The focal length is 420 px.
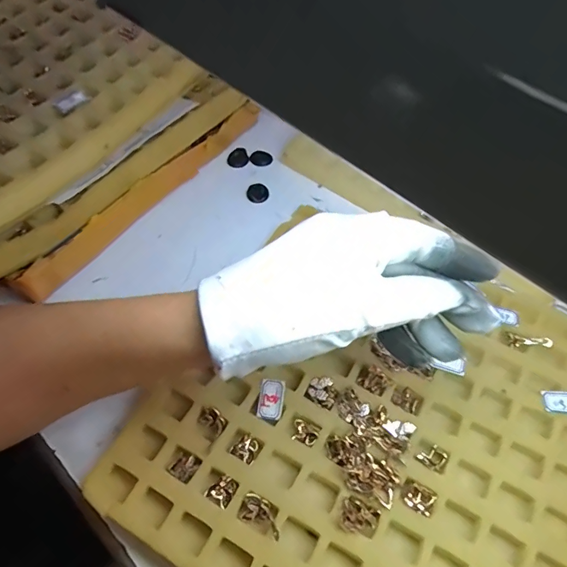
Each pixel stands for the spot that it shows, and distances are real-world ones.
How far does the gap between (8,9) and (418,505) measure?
1.633ft

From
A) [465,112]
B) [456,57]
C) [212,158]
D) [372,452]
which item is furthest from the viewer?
[465,112]

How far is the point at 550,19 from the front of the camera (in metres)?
0.543

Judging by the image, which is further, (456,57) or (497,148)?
(497,148)

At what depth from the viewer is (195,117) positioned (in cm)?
35.0

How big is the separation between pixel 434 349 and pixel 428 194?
1.832 ft

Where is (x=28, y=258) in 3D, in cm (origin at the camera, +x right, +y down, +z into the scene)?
(-16.5, -1.6, 27.4)

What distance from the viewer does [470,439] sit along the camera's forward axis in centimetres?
26.1

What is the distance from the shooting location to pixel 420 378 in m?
0.280

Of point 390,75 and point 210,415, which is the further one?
point 390,75

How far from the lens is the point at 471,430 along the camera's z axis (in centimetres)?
26.4

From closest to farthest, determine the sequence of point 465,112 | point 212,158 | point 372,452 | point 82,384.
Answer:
point 82,384
point 372,452
point 212,158
point 465,112

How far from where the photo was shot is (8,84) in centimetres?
31.9

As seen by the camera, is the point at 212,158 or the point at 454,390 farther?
the point at 212,158

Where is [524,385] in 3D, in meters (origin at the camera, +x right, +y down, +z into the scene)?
(0.157, 0.067, 0.277)

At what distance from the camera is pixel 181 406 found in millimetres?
269

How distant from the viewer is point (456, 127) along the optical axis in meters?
0.639

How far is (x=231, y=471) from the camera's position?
0.242 meters

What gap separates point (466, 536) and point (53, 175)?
0.326 m

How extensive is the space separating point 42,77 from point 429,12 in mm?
452

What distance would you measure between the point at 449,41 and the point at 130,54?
0.415m

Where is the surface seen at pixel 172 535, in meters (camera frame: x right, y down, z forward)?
(-0.058, 0.132, 0.223)

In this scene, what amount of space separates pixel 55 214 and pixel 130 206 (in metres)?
0.053
